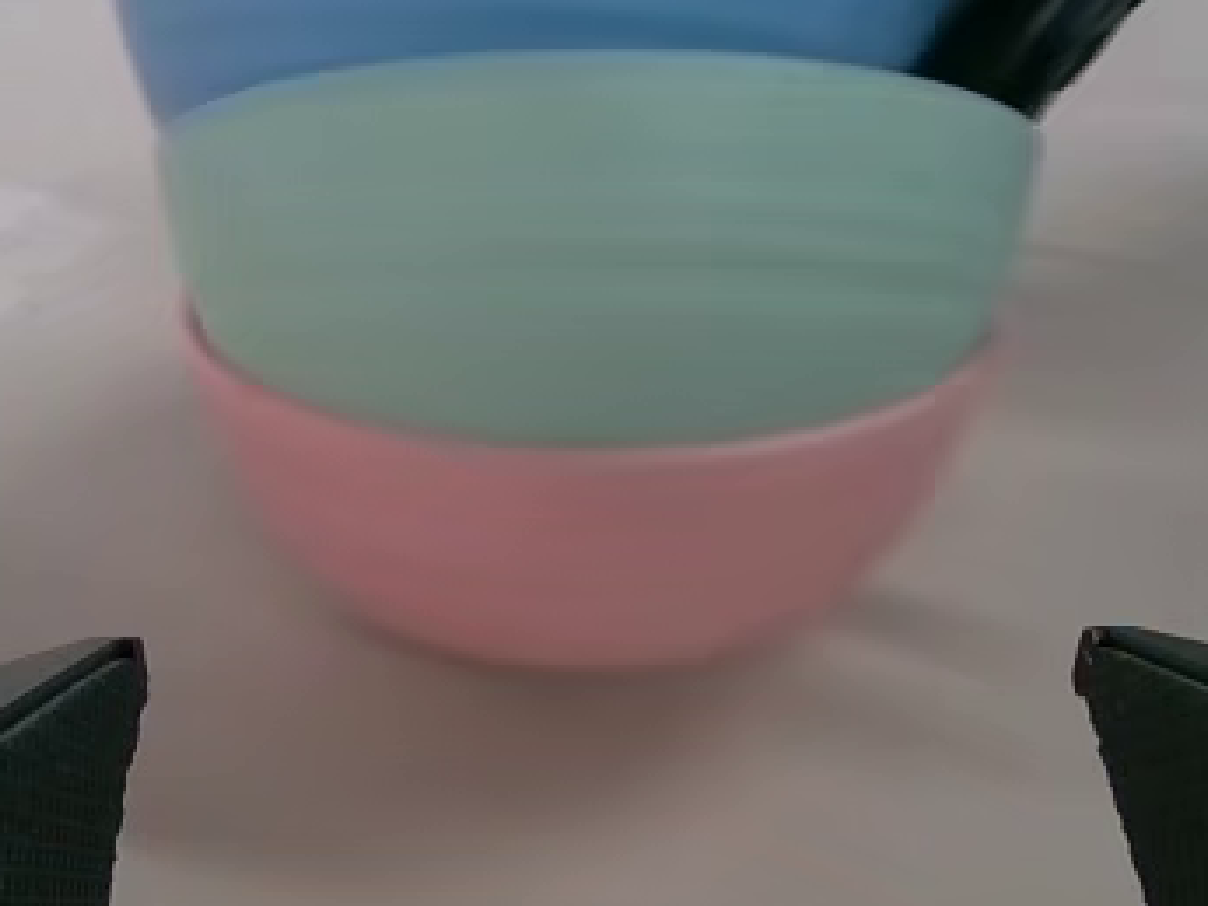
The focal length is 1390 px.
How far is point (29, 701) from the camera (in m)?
0.08
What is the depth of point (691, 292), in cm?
17.5
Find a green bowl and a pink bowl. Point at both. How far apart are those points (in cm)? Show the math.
Green bowl: at (537, 246), depth ≈ 17.3 cm
Pink bowl: at (505, 554), depth ≈ 19.8 cm
Gap across the image ≈ 3.9 cm
Depth gap = 19.8 - 17.3 = 2.5 cm
Straight-line distance = sqrt(gap across the image^2 + depth gap^2) = sqrt(3.9^2 + 2.5^2) = 4.6 cm
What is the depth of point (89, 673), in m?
0.09
